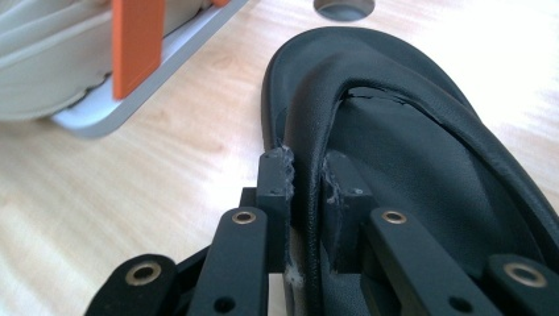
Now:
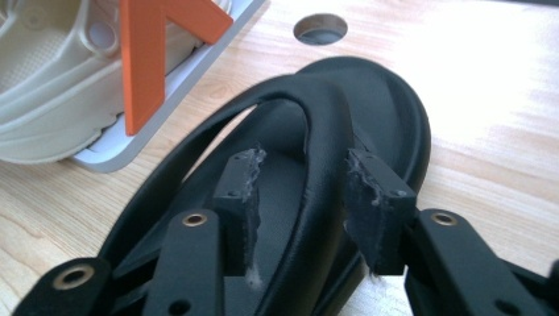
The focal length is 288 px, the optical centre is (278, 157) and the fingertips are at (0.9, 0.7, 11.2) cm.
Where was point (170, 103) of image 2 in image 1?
[167, 68]
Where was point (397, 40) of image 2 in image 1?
[428, 25]
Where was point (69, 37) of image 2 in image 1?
out of view
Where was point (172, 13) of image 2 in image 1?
out of view
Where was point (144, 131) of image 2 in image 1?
[134, 96]
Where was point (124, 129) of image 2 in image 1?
[111, 92]
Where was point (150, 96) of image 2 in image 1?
[144, 57]
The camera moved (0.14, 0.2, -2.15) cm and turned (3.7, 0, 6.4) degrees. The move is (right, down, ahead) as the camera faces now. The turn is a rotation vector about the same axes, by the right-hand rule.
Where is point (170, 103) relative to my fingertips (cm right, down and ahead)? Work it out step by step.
Match in image 1: (167, 68)
Lens distortion: small
With the camera's turn undone = (167, 68) rotated by (-3.7, 0, -6.4) degrees = (161, 101)
Disparity in x = 161 - 170 = -9 px, too small to triangulate
Depth by eye ≈ 22.5 cm
Right of the camera = (x - centre x) × depth / focal length = (170 - 278) × 22.5 / 288 = -8.4 cm
Down from the camera = (y - centre y) × depth / focal length = (103 - 157) × 22.5 / 288 = -4.2 cm
From the fingertips = (right, down, depth) - fingertips = (-8.4, -4.2, 22.5) - (0.9, 0.7, 11.2) = (-9.3, -4.9, 11.3) cm
Is that point where the fingertips would close? no
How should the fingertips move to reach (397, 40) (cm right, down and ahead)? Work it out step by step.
Match in image 1: (428, 25)
Lens distortion: small
With the camera's turn undone = (428, 25) rotated by (-3.7, 0, -6.4) degrees = (410, 32)
Disparity in x = 410 - 397 = 13 px
Pixels from centre = 410 - 278 = 132 px
Depth = (focal length × move right - pixels from centre × move ahead) / disparity = (288 × 0.14 - 132 × (-2.15)) / 13 = (40.32 - (-283.8)) / 13 = 324.12 / 13 = 24.9 cm
Right of the camera ≈ 10.3 cm
Down from the camera ≈ -10.3 cm
From the fingertips = (right, down, depth) - fingertips = (10.3, -10.3, 24.9) - (0.9, 0.7, 11.2) = (9.4, -11.0, 13.7) cm
Is that point where the fingertips would close? no
